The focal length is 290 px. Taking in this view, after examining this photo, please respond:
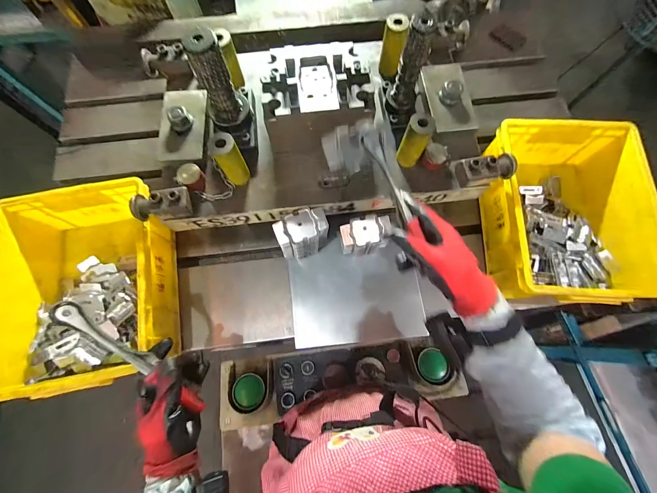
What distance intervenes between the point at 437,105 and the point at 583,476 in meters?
0.563

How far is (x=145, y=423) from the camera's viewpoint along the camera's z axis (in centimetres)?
35.2

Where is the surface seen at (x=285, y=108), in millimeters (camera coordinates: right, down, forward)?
(-67, -215, 450)

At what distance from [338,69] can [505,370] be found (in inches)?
19.58

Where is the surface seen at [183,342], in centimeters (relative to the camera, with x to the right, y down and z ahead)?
(-28.7, 19.0, 57.3)

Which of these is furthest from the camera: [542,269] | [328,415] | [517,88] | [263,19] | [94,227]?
[517,88]

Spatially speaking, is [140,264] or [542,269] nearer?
[140,264]

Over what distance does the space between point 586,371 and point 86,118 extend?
1.486 m

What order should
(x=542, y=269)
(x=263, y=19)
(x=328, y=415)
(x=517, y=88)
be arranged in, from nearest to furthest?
(x=328, y=415), (x=542, y=269), (x=263, y=19), (x=517, y=88)

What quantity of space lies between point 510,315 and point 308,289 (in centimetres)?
37.4

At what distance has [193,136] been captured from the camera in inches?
20.45

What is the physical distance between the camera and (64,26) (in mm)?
982

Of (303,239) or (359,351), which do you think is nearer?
(303,239)

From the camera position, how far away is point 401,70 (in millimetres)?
477

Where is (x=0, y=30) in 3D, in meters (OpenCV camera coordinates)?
(-1.123, -0.740, 0.988)

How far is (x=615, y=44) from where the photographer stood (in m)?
1.604

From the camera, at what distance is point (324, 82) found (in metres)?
0.474

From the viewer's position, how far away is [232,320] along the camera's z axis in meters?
0.586

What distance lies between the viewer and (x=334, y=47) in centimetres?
48.1

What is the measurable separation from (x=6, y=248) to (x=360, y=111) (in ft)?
2.180

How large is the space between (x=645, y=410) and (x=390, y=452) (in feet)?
3.362

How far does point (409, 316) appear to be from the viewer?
0.595 meters
